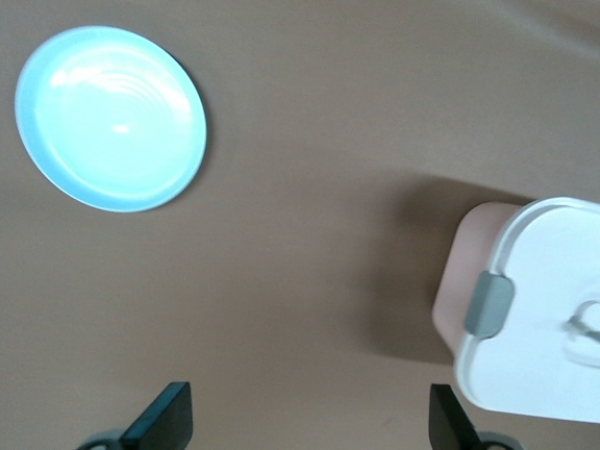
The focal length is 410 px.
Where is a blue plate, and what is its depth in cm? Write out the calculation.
Pixel: (110, 120)
Edge pixels: (54, 184), (167, 52)
Size in pixels = sqrt((167 - 54)^2 + (184 - 52)^2) = 174 px
Physical size: about 18.7 cm
Depth = focal length * physical size / size in pixels = 410 * 18.7 / 174 = 44.1 cm
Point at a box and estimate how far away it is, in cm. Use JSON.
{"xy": [582, 249], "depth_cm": 39.6}
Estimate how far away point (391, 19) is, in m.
0.455
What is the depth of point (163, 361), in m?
0.524
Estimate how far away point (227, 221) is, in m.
0.488
